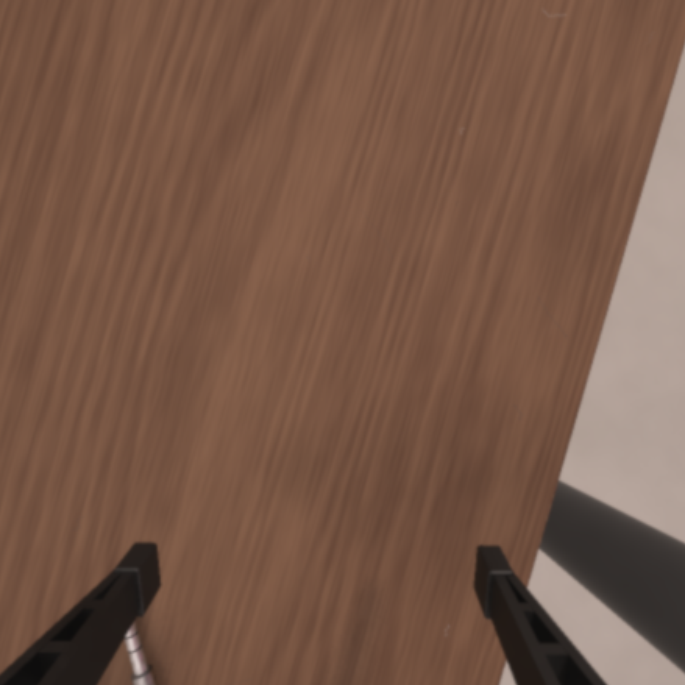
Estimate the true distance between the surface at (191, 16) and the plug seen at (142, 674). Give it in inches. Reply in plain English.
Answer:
The real-world distance between the surface at (191, 16) and the plug seen at (142, 674) is approximately 13.1 inches.
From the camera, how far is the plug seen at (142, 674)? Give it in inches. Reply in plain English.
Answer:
The camera's distance to the plug seen at (142, 674) comes out to 8.7 inches.
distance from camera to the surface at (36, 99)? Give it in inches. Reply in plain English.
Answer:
The surface at (36, 99) lies at roughly 9.3 inches from the camera.
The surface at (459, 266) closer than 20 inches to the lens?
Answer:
yes
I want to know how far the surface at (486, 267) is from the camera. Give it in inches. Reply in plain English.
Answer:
The camera is separated from the surface at (486, 267) by 9.7 inches.
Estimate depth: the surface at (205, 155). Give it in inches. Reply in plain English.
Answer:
From the lens, the surface at (205, 155) is about 9.5 inches away.
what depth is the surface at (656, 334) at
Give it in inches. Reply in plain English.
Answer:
The surface at (656, 334) appears at a camera distance of 46.9 inches.
